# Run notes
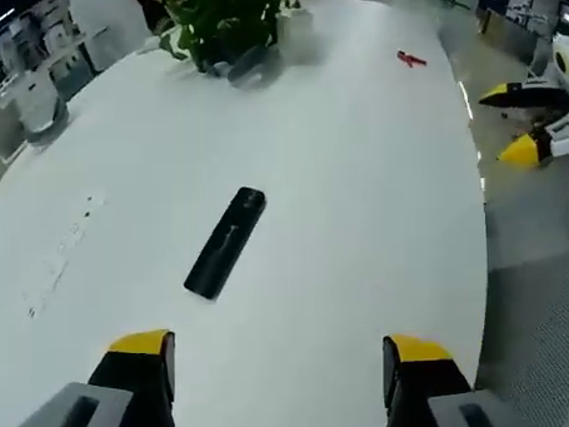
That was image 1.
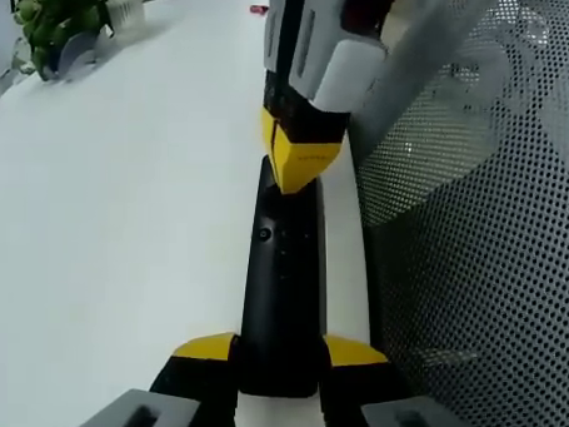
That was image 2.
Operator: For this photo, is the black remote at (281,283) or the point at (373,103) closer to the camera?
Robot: The black remote at (281,283).
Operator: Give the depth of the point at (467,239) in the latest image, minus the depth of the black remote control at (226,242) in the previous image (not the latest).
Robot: -18.5cm.
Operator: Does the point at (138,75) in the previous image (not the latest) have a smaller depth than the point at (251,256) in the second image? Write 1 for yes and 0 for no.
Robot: 0
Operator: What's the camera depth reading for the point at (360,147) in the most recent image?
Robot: 22.2cm.
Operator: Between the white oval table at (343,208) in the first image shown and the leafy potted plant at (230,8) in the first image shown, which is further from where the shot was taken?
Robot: The leafy potted plant.
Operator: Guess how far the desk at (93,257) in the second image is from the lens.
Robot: 15.3cm.
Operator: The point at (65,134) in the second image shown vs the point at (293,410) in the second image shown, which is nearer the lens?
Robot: The point at (293,410) in the second image shown.
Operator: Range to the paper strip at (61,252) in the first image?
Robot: 31.8cm.
